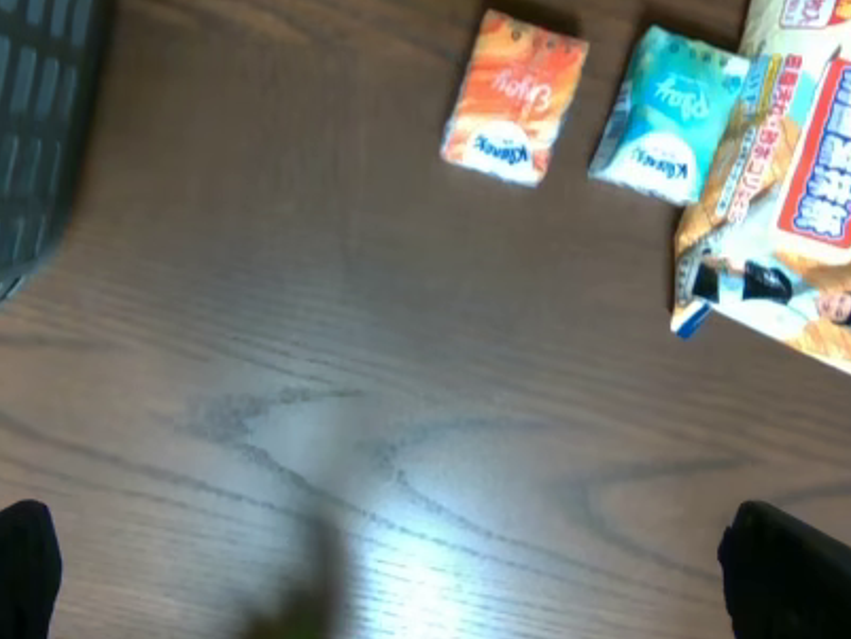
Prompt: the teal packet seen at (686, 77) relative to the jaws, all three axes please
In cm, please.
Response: The move is 14.4 cm to the right, 2.4 cm up and 26.8 cm forward.

